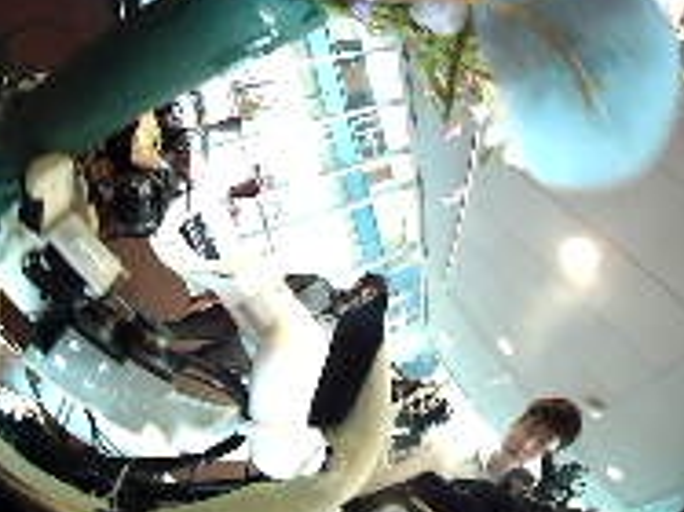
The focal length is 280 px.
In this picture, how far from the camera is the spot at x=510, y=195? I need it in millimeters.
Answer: around 2086 mm
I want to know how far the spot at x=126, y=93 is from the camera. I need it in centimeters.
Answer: around 6.8 cm
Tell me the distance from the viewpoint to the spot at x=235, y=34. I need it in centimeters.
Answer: around 6.5 cm
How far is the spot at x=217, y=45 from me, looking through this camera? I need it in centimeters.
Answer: around 6.7 cm
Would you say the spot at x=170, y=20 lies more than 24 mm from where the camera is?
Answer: yes
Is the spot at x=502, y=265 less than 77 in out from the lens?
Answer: no
